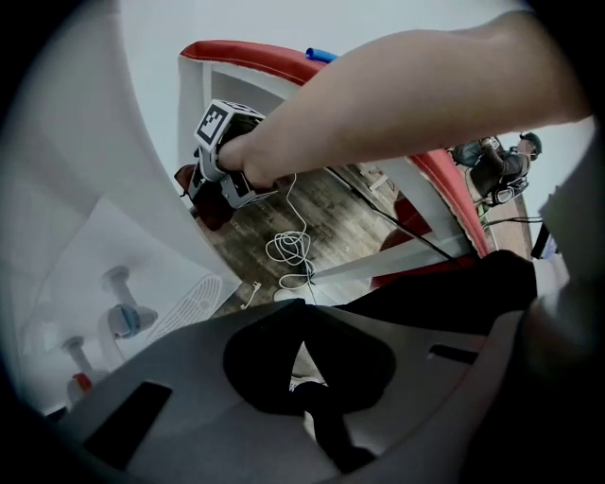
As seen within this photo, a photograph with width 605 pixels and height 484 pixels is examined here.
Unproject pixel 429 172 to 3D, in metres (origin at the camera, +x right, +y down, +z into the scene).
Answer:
(0.167, -0.087, 0.142)

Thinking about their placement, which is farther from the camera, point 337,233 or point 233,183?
point 337,233

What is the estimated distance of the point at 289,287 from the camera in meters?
0.751

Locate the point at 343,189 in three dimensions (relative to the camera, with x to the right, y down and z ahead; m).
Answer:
(0.347, -0.421, 1.170)

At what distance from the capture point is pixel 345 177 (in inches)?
49.06

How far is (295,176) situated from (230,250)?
2.321 ft

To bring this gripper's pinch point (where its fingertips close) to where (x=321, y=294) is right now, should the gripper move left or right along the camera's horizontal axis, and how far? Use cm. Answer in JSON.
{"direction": "right", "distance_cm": 10.1}

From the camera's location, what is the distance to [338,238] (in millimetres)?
967

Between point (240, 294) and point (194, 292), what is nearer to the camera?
point (194, 292)

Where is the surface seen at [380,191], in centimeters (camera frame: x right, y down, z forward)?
(83.2, -50.6, 139.1)

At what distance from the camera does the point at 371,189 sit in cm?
132.0

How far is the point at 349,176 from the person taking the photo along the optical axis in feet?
4.177

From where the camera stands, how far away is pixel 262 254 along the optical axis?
0.757 metres

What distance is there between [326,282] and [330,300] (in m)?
0.226

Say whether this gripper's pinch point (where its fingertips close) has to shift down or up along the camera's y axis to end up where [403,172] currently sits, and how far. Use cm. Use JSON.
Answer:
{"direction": "up", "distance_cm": 14.8}

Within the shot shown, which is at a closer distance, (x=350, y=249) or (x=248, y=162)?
(x=248, y=162)

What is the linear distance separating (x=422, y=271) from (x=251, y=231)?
773mm

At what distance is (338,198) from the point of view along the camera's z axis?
3.632 ft

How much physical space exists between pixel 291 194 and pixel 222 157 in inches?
32.42

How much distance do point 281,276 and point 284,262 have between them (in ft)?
0.264

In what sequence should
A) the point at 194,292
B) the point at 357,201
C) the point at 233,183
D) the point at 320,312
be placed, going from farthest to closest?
1. the point at 357,201
2. the point at 194,292
3. the point at 233,183
4. the point at 320,312

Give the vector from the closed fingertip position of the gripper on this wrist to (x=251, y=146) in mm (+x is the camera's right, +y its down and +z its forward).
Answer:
(-68, -161, 35)

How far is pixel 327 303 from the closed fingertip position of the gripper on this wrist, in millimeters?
769

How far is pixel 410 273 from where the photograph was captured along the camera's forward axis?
29.4 centimetres

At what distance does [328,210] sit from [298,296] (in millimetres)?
628

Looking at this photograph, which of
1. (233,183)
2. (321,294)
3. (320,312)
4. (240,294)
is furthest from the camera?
(321,294)

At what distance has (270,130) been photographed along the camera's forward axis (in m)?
0.128
